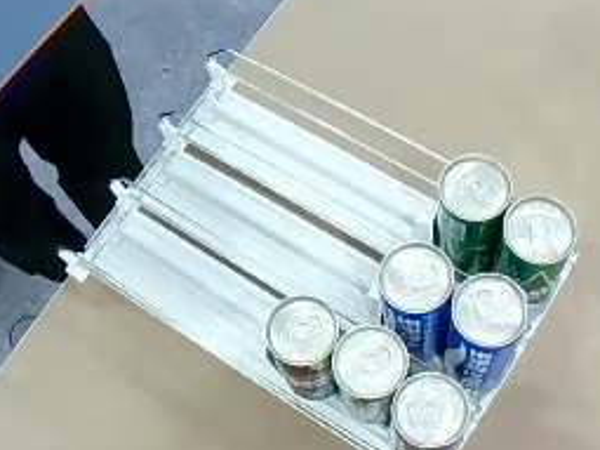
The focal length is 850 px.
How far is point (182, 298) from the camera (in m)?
0.738
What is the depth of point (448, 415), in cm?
54.0
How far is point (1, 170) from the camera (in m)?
1.010
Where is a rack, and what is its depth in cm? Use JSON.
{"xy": [278, 194], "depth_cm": 75.3}
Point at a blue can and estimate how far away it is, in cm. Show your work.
Location: (415, 269)
Edges: (382, 302), (448, 302)
Size in the image = 448 - 382 = 66 px
Physical size ≈ 4.4 cm
Depth = focal length · physical size / size in the image = 850 · 4.4 / 66 = 56.7 cm
